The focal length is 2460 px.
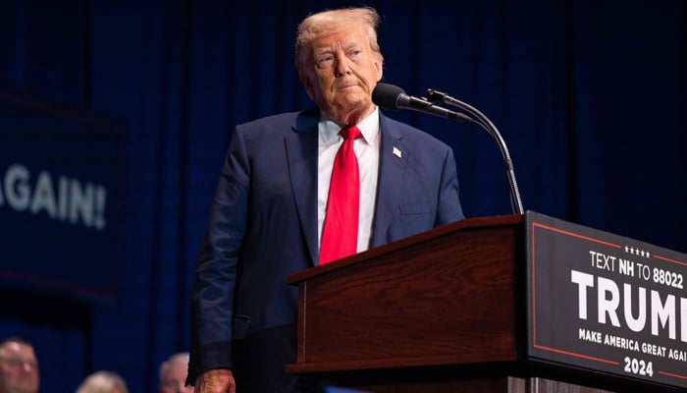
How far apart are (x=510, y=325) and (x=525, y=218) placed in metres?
0.15

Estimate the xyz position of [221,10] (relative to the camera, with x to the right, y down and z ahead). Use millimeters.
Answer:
(-608, -925, 12242)

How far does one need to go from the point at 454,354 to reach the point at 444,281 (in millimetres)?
139

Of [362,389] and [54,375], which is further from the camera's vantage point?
[54,375]

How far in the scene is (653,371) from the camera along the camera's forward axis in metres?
3.56

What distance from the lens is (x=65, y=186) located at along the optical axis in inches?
457

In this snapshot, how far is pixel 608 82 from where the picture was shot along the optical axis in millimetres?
10984

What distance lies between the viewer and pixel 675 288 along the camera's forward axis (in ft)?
12.1

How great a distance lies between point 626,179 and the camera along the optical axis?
10.8 meters

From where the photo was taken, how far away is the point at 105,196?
1190 cm

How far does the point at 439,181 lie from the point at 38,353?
687cm

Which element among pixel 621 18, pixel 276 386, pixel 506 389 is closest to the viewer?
pixel 506 389

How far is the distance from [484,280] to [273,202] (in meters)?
1.38

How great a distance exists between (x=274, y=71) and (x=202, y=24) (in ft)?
1.49

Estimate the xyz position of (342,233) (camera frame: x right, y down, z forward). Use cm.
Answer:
(0, 7, 467)

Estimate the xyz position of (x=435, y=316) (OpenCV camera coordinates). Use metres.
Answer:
(0.13, 0.17, 3.54)

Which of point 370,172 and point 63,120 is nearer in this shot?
point 370,172

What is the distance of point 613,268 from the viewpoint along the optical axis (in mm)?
3512

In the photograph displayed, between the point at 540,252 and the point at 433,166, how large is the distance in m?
1.66

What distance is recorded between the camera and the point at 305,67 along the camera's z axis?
16.8 ft

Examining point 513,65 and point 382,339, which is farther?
point 513,65

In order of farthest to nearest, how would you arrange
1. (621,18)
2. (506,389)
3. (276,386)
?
(621,18) → (276,386) → (506,389)

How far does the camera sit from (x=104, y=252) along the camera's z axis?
1178 centimetres
